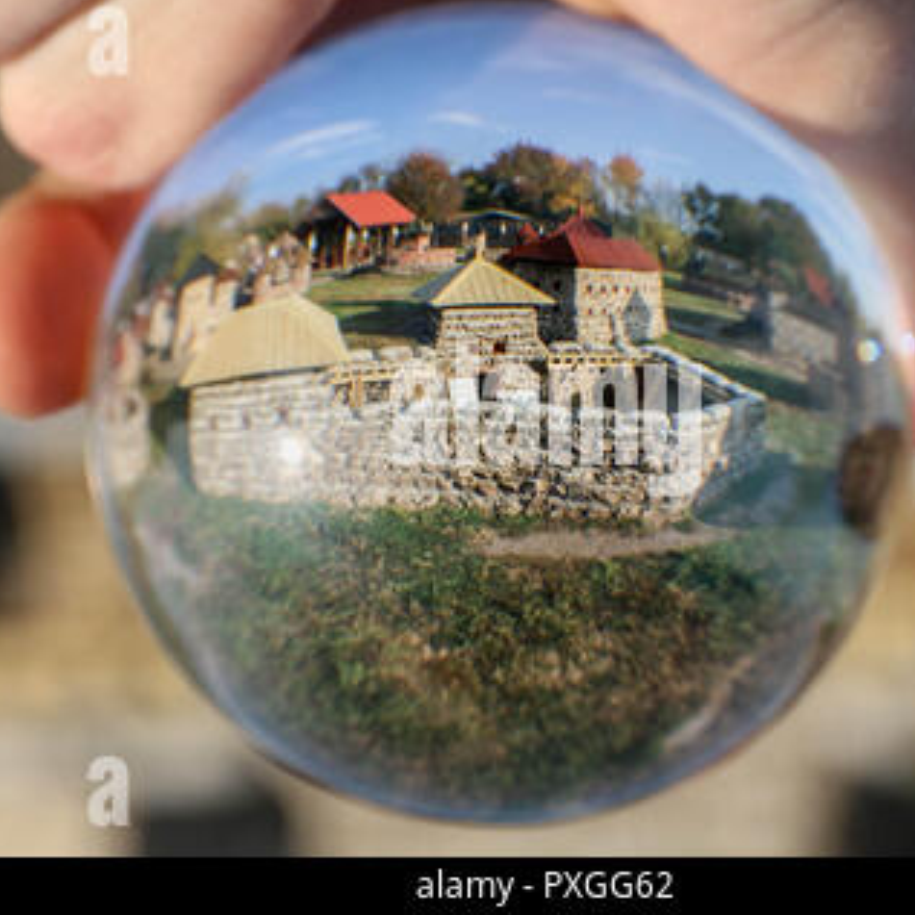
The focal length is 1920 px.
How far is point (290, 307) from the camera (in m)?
0.186
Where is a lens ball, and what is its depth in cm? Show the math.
Position in the image: (500, 414)
Edges: (223, 125), (783, 708)
Size in the image = √((783 − 223)² + (708 − 125)²) = 808 px
True size ≈ 8.0 cm
Depth = focal length × true size ÷ size in the image = 1920 × 8.0 ÷ 808 = 19.0 cm
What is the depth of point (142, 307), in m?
0.203
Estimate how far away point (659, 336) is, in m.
0.183
